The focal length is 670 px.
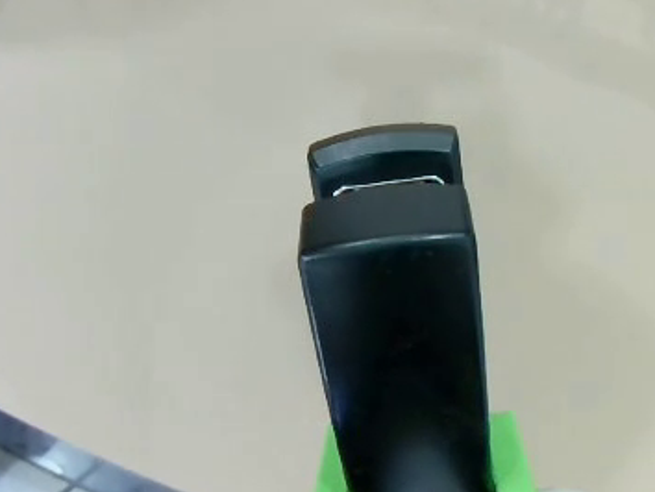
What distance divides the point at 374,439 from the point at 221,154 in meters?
0.28

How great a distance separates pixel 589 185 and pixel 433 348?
0.872 feet

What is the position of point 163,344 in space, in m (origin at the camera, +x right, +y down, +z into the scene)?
(-0.104, 0.062, 0.412)

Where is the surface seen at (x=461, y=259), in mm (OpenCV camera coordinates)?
(21, 2, 104)

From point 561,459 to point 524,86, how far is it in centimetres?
22.3

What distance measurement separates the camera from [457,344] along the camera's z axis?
0.359ft

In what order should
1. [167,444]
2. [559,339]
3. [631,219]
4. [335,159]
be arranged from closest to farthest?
[335,159], [631,219], [559,339], [167,444]

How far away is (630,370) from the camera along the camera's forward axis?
0.36 metres

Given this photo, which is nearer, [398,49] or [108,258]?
[398,49]

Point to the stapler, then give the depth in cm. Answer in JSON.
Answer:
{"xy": [391, 356], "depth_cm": 11.1}

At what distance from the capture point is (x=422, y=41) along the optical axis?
0.34 m

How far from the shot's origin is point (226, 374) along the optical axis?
1.339 ft

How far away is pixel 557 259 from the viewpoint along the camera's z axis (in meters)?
0.35

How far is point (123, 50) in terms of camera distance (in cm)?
37.1

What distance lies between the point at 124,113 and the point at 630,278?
30.5 cm

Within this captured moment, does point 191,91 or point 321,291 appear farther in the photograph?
point 191,91

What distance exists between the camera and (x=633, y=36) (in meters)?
0.32

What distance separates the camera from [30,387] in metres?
0.44
